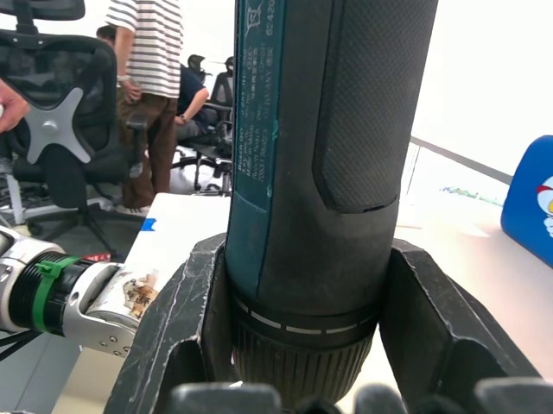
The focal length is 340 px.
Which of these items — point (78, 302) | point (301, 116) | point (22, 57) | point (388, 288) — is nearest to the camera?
point (301, 116)

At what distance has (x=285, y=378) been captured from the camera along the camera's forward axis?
0.256ft

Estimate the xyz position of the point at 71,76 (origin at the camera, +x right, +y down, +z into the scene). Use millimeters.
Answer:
(-731, -458, 1183)

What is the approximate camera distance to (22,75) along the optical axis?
3.744 ft

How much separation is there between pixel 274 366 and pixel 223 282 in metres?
0.02

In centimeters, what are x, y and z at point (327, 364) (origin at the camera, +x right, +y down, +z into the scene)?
(1.1, 3.6, 7.6)

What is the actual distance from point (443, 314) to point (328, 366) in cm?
3.0

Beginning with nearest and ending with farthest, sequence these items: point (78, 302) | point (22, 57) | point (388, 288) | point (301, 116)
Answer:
point (301, 116)
point (388, 288)
point (78, 302)
point (22, 57)

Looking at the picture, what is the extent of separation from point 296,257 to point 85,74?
1.40 meters

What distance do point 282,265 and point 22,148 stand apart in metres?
1.61

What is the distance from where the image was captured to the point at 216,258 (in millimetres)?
76

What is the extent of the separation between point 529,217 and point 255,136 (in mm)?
689

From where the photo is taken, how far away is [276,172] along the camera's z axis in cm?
6.0

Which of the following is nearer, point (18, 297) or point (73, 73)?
point (18, 297)

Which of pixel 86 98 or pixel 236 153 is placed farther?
pixel 86 98

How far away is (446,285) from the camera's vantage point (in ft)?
0.22

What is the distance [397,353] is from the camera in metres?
0.07

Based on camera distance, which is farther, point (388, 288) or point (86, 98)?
point (86, 98)

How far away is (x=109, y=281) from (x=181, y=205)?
343 mm

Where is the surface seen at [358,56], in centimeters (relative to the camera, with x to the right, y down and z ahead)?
(1.3, -2.4, 5.4)

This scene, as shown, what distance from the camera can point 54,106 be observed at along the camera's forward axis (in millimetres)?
1204

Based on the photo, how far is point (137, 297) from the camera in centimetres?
23.0

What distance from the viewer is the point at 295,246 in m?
0.06
